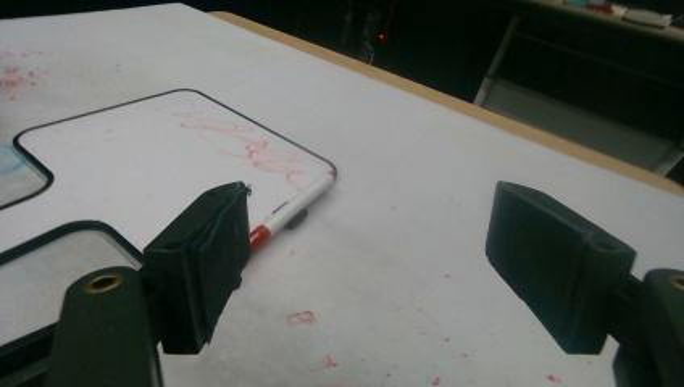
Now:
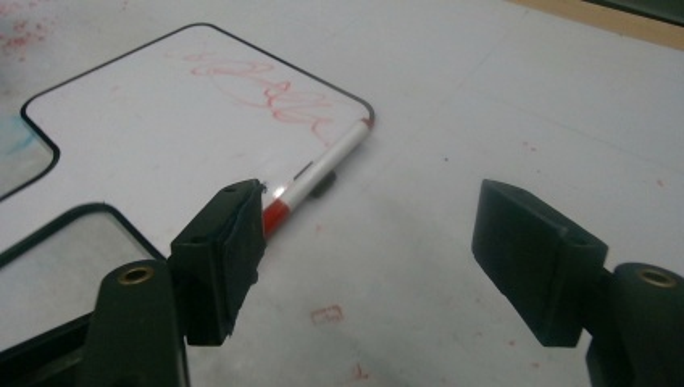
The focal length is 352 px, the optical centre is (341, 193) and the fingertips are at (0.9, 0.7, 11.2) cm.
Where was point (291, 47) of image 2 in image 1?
[267, 116]
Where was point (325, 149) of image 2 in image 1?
[298, 193]
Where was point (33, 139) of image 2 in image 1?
[23, 165]
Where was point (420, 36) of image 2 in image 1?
[371, 120]
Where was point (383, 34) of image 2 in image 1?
[342, 115]
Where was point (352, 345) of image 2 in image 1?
[323, 341]
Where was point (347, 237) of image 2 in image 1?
[317, 260]
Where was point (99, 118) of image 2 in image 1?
[93, 153]
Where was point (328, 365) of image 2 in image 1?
[303, 356]
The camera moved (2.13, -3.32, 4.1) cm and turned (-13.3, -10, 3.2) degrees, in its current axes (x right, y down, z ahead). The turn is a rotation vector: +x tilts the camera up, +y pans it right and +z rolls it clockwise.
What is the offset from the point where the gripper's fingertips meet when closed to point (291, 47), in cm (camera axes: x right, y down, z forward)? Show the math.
Same point in image 1: (267, 116)
Lens distortion: small
Corrected for the turn = (267, 116) rotated by (13.3, 10, -3.2) degrees = (320, 30)
Disparity in x = 320 − 291 = 29 px
Pixels from centre = 320 − 341 = -21 px
Depth = (focal length × move right − pixels from centre × move ahead) / disparity = (352 × 2.13 − (-21) × 4.1) / 29 = (749.76 − (-86.1)) / 29 = 835.86 / 29 = 28.8 cm
Right of the camera = (x − centre x) × depth / focal length = (291 − 341) × 28.8 / 352 = -4.1 cm
Down from the camera = (y − centre y) × depth / focal length = (47 − 193) × 28.8 / 352 = -11.9 cm
Offset = (right, down, depth) − fingertips = (-4.1, -11.9, 28.8) − (0.9, 0.7, 11.2) = (-5.0, -12.6, 17.6) cm
Between the fingers? no
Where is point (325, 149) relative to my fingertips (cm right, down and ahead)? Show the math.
Same point in image 1: (298, 193)
Lens distortion: small
Corrected for the turn = (298, 193) rotated by (13.3, 10, -3.2) degrees = (357, 111)
Disparity in y = 111 − 149 = -38 px
Pixels from centre = 111 − 193 = -82 px
Depth = (focal length × move down − pixels from centre × move ahead) / disparity = (352 × (-3.32) − (-82) × 4.1) / (-38) = (-1168.64 − (-336.2)) / (-38) = -832.44 / (-38) = 21.9 cm
Right of the camera = (x − centre x) × depth / focal length = (325 − 341) × 21.9 / 352 = -1.0 cm
Down from the camera = (y − centre y) × depth / focal length = (149 − 193) × 21.9 / 352 = -2.7 cm
Offset = (right, down, depth) − fingertips = (-1.0, -2.7, 21.9) − (0.9, 0.7, 11.2) = (-1.9, -3.4, 10.7) cm
Between the fingers? no
